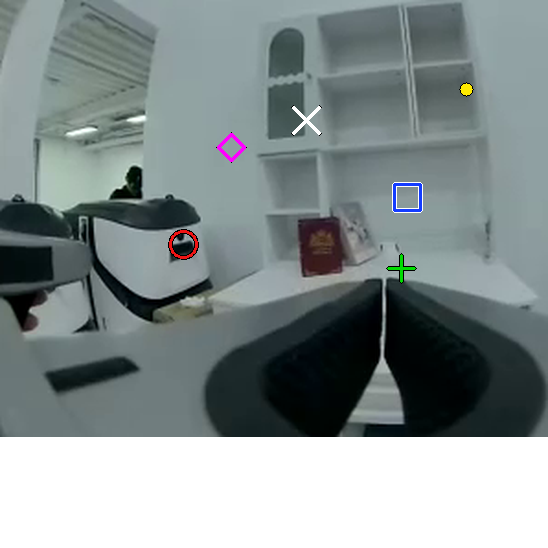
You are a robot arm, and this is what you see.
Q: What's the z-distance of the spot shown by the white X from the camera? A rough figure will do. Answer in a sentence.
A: The camera sees the spot shown by the white X at a depth of 1145mm.
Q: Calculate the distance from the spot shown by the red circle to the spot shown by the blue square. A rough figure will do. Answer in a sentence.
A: A straight line from the spot shown by the red circle to the spot shown by the blue square would be 1097mm long.
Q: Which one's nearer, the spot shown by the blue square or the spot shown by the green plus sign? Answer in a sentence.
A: When the spot shown by the blue square and the spot shown by the green plus sign are compared by distance to the camera, the closer is the spot shown by the green plus sign.
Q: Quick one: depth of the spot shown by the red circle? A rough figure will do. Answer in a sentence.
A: From where the picture was taken, the spot shown by the red circle is about 1438mm away.
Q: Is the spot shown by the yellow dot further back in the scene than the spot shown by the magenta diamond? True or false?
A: False.
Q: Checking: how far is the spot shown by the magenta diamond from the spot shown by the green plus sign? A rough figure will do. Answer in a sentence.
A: The vector from the spot shown by the magenta diamond to the spot shown by the green plus sign has a length of 1153mm.
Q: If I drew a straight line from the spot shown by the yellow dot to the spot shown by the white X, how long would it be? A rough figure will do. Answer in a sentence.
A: distance from the spot shown by the yellow dot to the spot shown by the white X is roughly 780mm
